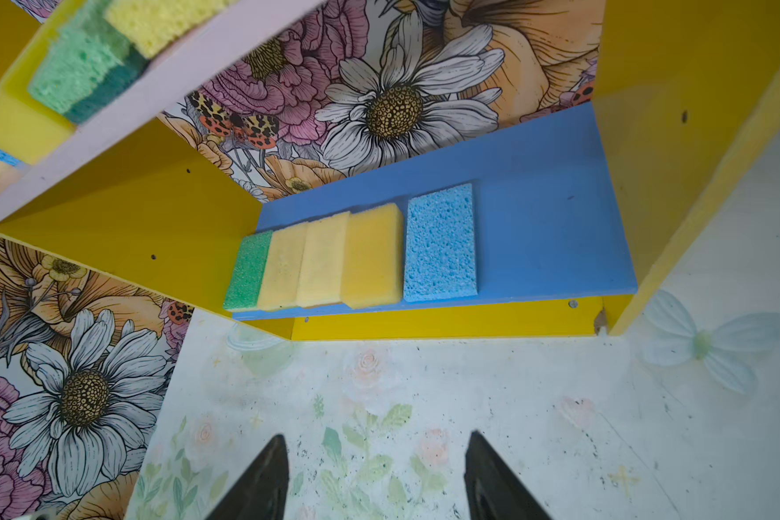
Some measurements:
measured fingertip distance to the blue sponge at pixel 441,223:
10 inches
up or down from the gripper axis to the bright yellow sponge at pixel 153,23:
up
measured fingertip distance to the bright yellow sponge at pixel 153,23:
6 inches
